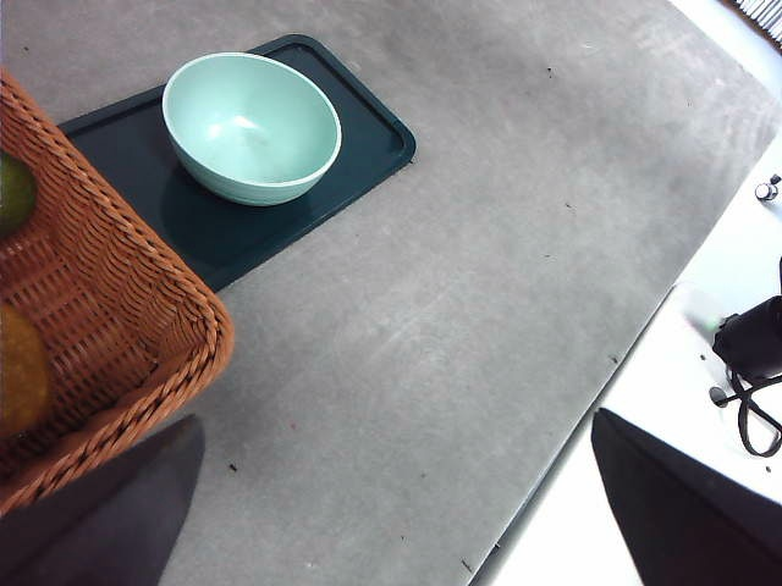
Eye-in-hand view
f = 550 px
jaw alignment to the bowl near x=253, y=128 - 0.118 metres to the left, then 0.039 metres up
the black tray near x=221, y=237 fingertip range - 0.310 metres
the basket near x=137, y=335 from gripper fingertips - 0.269 metres
